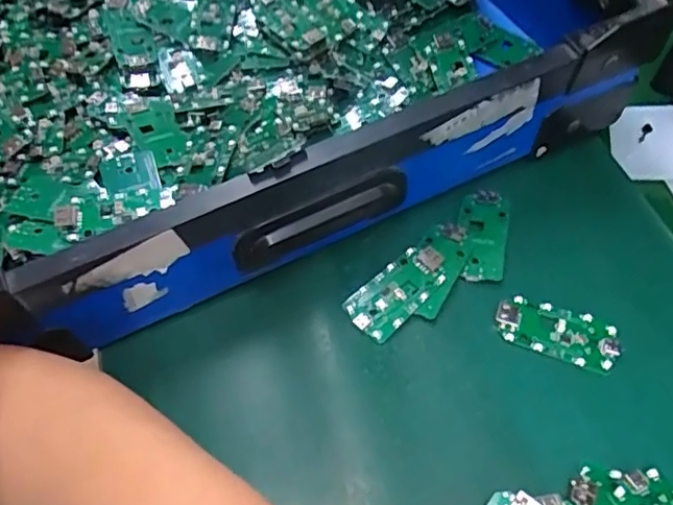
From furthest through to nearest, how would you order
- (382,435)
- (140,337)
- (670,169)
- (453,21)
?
1. (453,21)
2. (670,169)
3. (140,337)
4. (382,435)

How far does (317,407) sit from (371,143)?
142mm

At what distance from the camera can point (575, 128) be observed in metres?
0.385

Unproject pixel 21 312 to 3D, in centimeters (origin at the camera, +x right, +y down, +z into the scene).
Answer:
(-14.7, 2.8, 26.6)

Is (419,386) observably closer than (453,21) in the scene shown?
Yes

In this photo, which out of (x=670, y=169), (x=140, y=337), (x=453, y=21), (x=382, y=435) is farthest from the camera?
(x=453, y=21)

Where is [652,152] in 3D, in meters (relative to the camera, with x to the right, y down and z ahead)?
(0.212, -0.067, 0.408)

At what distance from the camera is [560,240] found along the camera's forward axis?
361mm

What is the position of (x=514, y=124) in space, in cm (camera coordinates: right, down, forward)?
(10.4, -7.5, 35.1)

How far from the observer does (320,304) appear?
33.9 centimetres

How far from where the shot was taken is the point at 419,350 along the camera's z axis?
32.4cm

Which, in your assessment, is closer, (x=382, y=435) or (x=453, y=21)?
(x=382, y=435)

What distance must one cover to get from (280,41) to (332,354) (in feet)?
0.764

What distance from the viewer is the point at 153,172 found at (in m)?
0.342

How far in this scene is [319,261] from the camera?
0.350m

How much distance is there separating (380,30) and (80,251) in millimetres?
285

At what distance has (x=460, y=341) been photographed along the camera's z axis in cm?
32.7

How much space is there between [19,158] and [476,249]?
29.3 centimetres

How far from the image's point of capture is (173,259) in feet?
0.967

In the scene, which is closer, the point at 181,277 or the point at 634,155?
the point at 181,277

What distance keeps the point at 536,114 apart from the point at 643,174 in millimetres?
100

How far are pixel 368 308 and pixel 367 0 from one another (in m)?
0.260

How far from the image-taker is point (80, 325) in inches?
11.78
